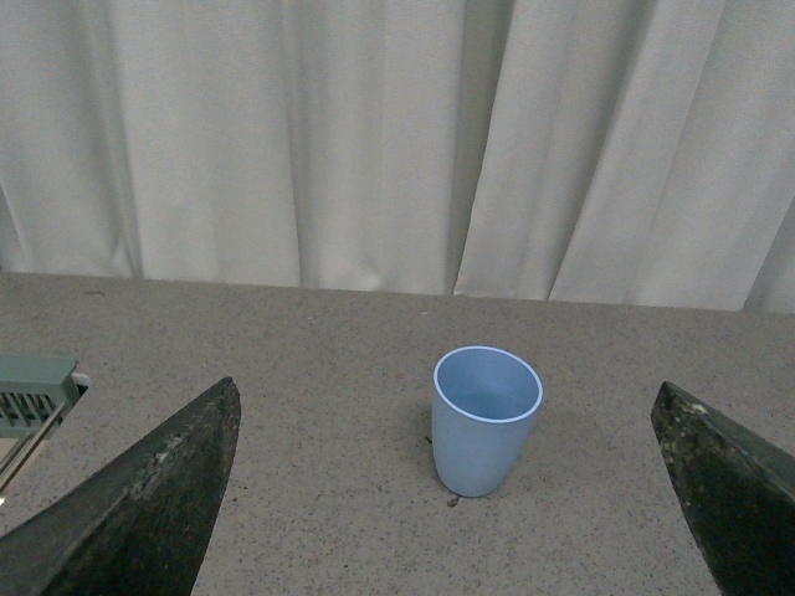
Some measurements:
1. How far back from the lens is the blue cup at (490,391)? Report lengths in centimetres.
40.9 centimetres
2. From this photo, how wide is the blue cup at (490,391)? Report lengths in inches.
2.9 inches
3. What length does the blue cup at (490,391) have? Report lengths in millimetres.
114 millimetres
